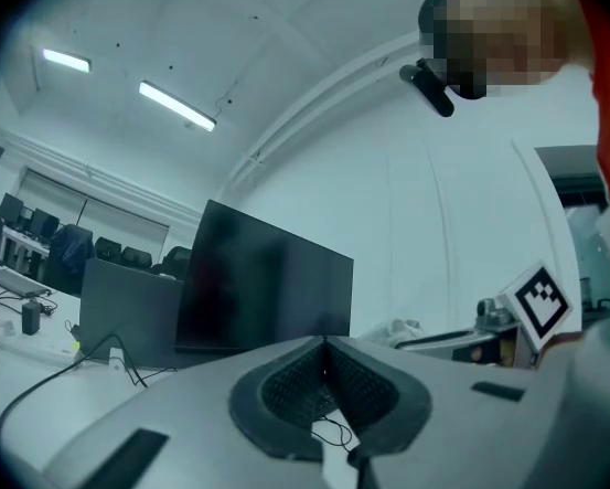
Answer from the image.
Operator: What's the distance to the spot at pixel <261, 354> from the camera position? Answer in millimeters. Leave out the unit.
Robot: 80
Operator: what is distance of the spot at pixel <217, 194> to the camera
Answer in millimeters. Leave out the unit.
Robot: 2996
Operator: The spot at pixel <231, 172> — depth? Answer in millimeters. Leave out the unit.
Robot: 2819
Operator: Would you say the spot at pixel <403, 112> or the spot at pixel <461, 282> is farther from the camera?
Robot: spot at pixel <403, 112>
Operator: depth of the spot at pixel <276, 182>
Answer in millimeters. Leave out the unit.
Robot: 2230
